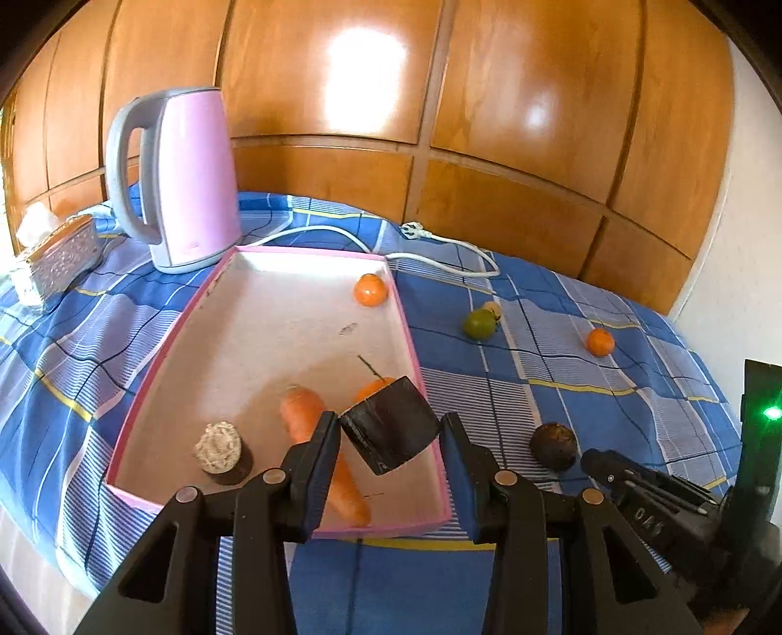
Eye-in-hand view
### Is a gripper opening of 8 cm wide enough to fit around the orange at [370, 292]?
yep

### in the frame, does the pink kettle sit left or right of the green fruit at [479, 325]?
left

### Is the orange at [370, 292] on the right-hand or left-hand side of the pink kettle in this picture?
right

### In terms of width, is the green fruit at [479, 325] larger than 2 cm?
yep

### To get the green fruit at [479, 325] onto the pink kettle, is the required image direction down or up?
up

